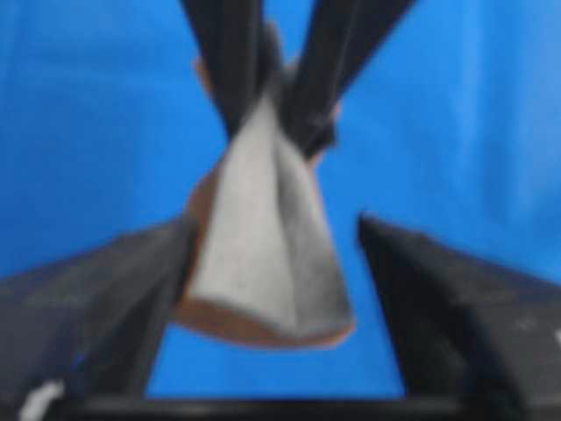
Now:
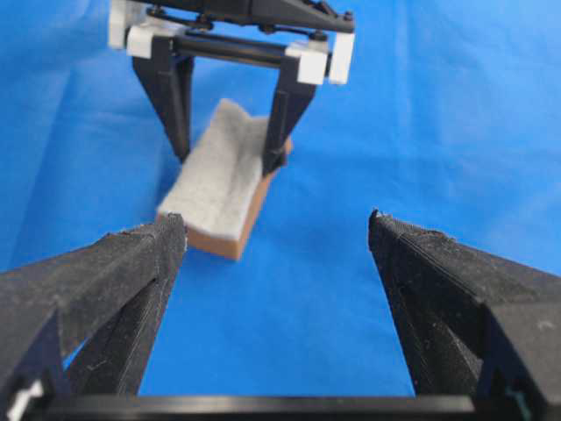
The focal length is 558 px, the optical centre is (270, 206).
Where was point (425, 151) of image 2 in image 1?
[493, 127]
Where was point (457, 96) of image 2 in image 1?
[541, 44]
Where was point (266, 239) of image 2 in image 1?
hidden
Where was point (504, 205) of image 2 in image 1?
out of view
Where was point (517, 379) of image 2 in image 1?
on the gripper
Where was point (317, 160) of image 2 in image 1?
[353, 138]
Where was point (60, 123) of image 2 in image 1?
[22, 79]
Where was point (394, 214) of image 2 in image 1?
[446, 217]
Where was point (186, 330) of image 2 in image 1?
[189, 367]
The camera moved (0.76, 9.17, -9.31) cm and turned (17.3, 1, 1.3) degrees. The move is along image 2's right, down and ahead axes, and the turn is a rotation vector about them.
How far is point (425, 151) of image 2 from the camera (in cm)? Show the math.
Same point in image 1: (493, 127)
Lens distortion: small
With the camera's turn undone = (493, 127) rotated by (-17.3, -1, -1.3) degrees = (482, 292)
Shift in y = 292 - 151 = 141 px
Pixels from centre = 292 - 206 = 86 px
Depth = (focal length · move down - pixels from centre · move ahead) / shift = (558 · 9.17 - 86 · (-9.31)) / 141 = (5116.86 - (-800.66)) / 141 = 5917.52 / 141 = 42.0 cm
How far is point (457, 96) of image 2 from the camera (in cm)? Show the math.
Same point in image 1: (541, 44)
Lens distortion: small
With the camera's turn undone = (541, 44) rotated by (-17.3, -1, -1.3) degrees = (517, 212)
Shift in y = 212 - 96 = 116 px
Pixels from centre = 212 - 206 = 6 px
Depth = (focal length · move down - pixels from centre · move ahead) / shift = (558 · 9.17 - 6 · (-9.31)) / 116 = (5116.86 - (-55.86)) / 116 = 5172.72 / 116 = 44.6 cm
